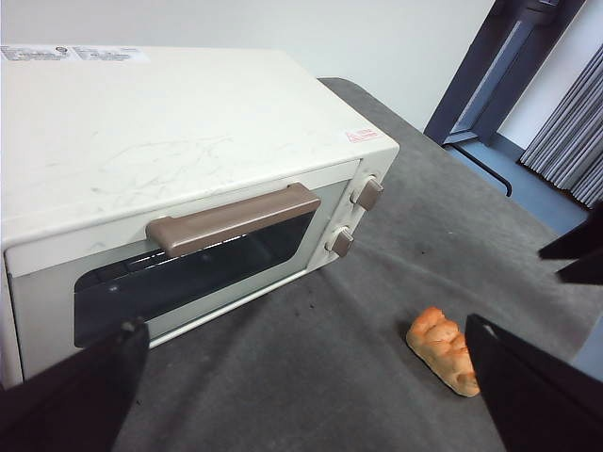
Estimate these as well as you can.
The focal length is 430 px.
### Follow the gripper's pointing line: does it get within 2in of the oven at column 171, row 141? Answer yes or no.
no

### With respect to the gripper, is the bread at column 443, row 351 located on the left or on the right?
The answer is right.

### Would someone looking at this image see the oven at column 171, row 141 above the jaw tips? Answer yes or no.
Yes.

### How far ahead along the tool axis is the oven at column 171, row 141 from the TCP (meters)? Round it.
Around 0.20m forward.

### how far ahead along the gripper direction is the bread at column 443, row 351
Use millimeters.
296mm or so.

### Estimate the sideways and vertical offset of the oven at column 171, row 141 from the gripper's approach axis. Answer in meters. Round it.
Shift 0.10m left and 0.02m up.

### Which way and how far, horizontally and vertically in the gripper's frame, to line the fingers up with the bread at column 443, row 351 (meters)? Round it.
It's 0.15m right and 0.23m down.

